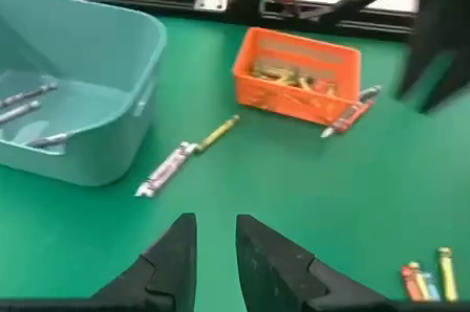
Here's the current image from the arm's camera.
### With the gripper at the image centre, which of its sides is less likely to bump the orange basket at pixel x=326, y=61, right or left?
left

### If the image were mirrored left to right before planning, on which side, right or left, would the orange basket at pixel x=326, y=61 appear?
left

